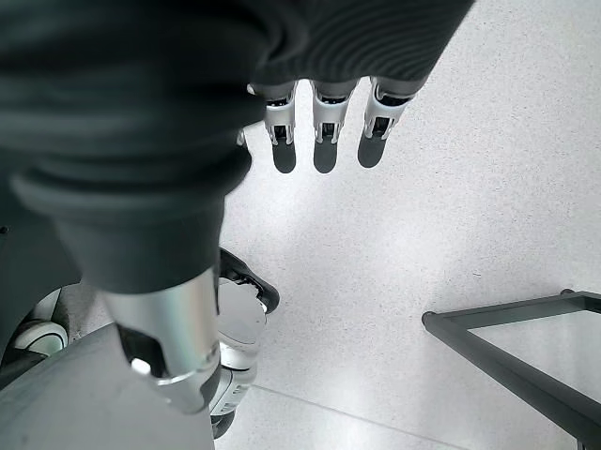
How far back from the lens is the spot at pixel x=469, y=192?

Roughly 0.599 metres.

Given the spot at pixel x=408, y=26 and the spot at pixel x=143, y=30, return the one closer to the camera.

The spot at pixel x=143, y=30.

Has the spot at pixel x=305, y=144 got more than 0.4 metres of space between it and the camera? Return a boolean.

True

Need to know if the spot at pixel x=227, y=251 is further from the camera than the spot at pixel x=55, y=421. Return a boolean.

True

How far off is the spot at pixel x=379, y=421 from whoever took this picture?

Roughly 0.588 metres.

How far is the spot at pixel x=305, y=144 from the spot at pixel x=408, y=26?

Roughly 0.541 metres.

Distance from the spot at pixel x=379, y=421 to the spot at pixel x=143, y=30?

Roughly 0.701 metres.

